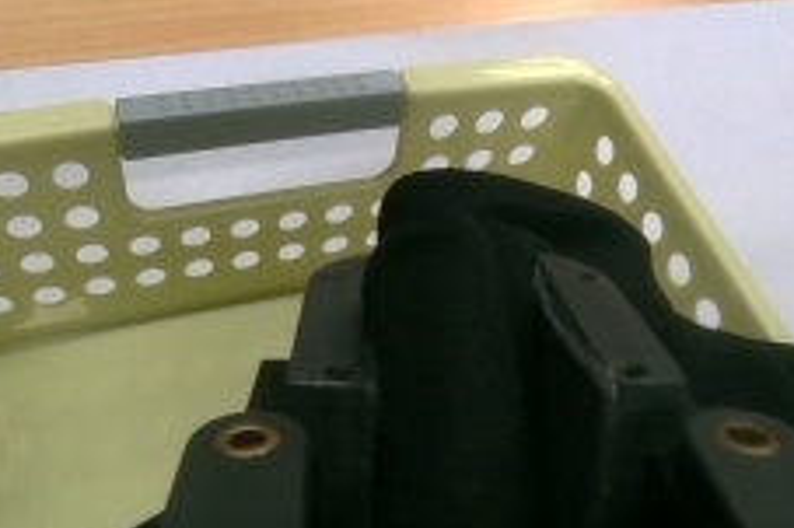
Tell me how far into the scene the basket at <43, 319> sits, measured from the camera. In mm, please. 233 millimetres, roughly.
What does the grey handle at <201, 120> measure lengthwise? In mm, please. 76 millimetres or so.
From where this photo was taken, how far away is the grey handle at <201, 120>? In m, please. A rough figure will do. Looks like 0.20 metres.
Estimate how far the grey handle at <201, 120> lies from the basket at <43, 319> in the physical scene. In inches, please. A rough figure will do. My estimate is 3 inches.
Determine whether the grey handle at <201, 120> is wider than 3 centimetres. no
